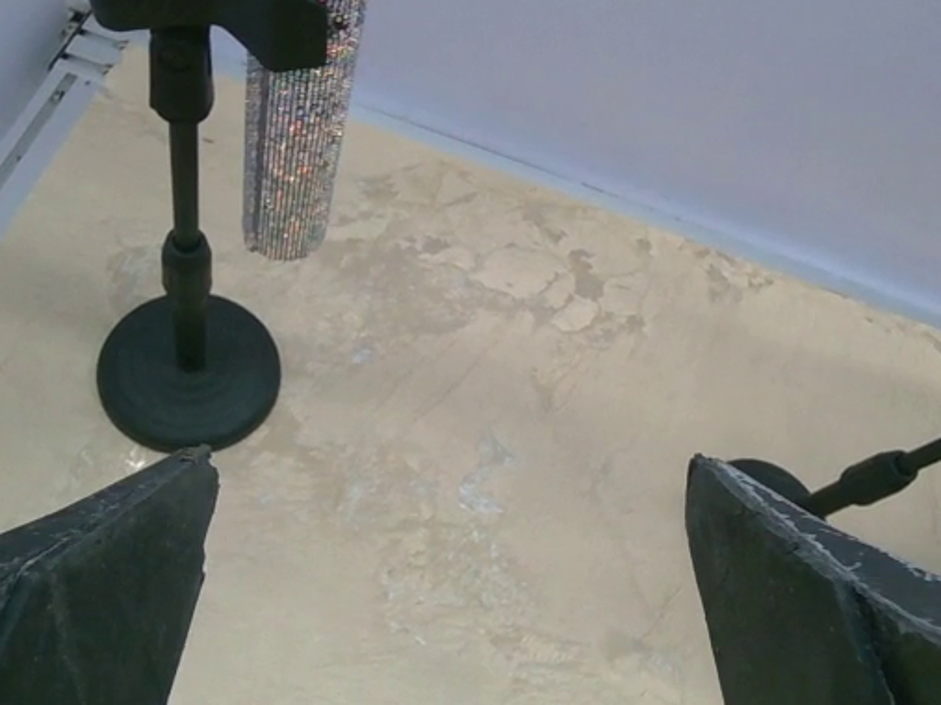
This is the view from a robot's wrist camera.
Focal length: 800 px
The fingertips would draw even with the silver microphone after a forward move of 7 inches.
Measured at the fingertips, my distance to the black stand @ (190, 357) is 15 inches.
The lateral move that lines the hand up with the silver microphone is 3 inches left.
